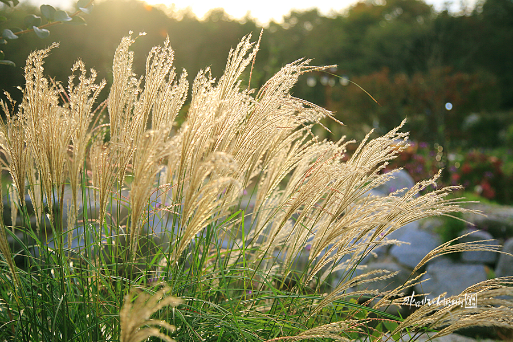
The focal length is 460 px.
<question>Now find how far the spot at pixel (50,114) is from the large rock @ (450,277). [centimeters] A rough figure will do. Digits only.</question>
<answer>240</answer>
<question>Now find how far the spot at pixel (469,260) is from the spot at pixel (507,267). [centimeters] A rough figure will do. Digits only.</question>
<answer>32</answer>
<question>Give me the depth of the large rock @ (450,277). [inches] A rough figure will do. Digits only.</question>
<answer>105</answer>
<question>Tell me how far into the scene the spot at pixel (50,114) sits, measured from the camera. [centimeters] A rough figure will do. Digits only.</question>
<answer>108</answer>
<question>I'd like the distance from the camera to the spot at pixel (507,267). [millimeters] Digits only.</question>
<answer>2480</answer>
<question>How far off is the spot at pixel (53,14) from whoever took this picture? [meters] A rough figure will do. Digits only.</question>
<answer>1.32</answer>
